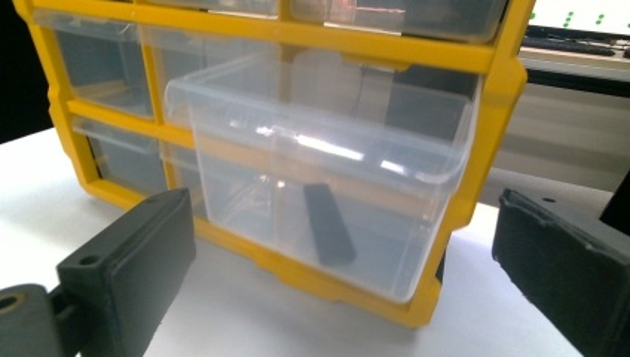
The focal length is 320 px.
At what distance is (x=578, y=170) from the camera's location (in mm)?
1328

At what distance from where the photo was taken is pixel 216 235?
0.311 metres

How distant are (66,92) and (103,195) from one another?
113mm

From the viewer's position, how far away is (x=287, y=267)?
28.3cm

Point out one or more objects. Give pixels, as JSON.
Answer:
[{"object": "organizer", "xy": [476, 112]}]

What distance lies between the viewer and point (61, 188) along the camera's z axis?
0.396 meters

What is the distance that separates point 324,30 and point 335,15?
0.041 feet

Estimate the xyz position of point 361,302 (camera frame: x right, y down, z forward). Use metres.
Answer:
(0.039, 0.102, 0.264)

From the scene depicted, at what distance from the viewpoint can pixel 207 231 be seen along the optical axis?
1.033 feet

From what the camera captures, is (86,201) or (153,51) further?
(86,201)

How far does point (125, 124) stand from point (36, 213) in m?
0.168

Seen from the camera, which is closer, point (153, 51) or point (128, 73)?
point (153, 51)

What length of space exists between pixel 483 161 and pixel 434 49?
67 mm

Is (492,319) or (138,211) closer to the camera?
(138,211)

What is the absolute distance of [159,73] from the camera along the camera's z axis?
0.258 meters

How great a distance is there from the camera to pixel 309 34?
0.620 feet

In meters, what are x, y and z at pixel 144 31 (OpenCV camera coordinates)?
(-0.126, -0.109, 0.239)

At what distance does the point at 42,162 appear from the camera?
44.2 centimetres
